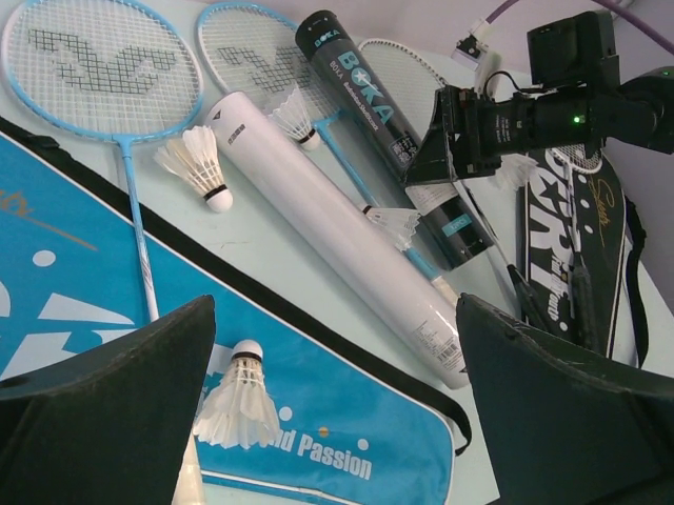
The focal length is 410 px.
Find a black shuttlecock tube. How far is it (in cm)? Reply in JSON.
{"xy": [323, 41], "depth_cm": 54.4}
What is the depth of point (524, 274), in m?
0.580
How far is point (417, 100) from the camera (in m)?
0.679
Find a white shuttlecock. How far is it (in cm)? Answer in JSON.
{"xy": [237, 416], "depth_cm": 30.6}
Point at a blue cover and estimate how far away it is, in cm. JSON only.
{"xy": [359, 442], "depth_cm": 37.5}
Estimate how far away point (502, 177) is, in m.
0.674
